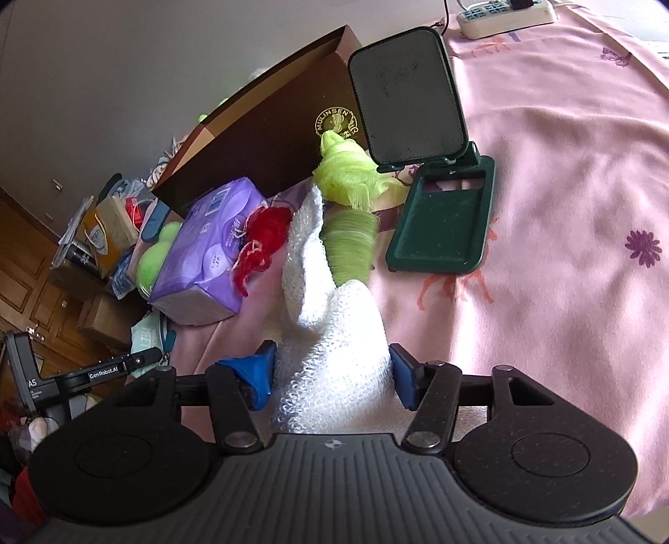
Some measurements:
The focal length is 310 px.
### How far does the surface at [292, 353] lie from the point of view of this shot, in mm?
118

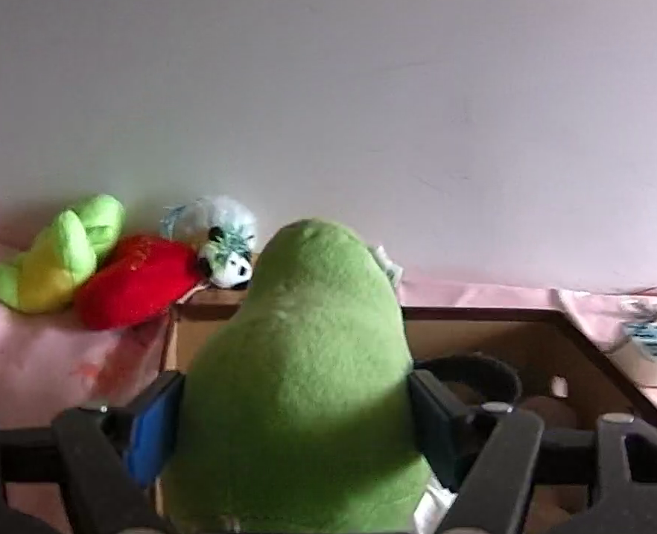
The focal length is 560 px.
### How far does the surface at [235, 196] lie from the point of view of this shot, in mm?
677

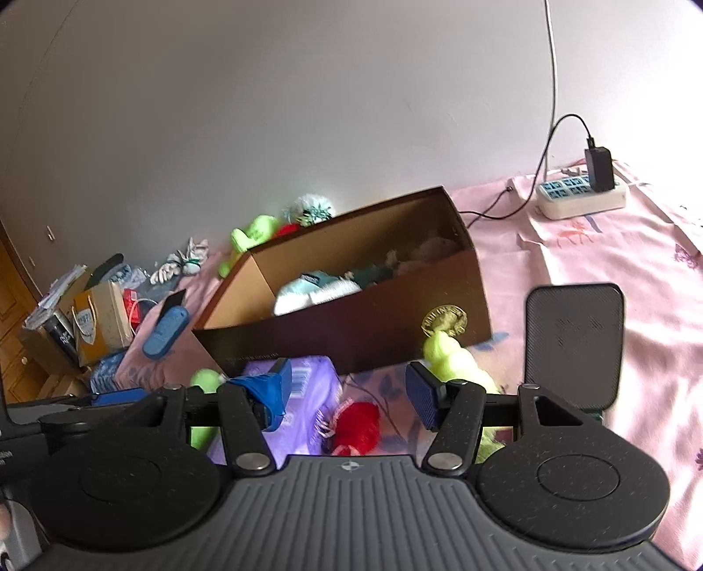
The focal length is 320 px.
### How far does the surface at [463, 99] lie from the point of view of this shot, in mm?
577

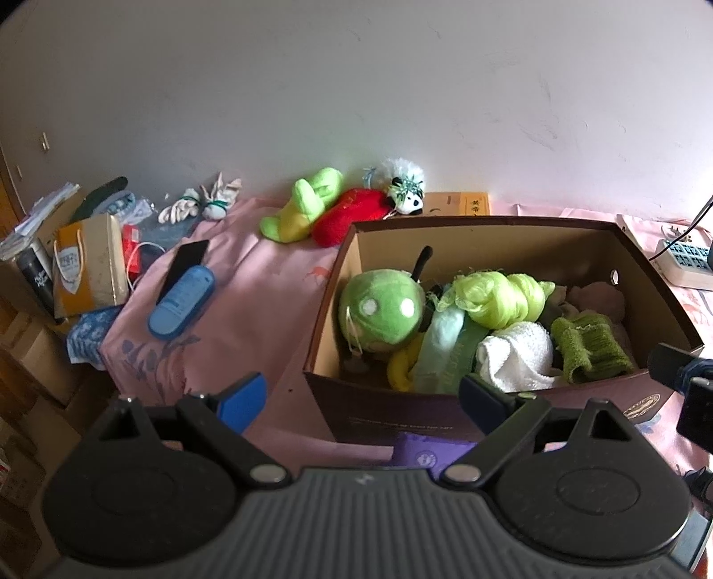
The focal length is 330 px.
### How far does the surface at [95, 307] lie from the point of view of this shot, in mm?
525

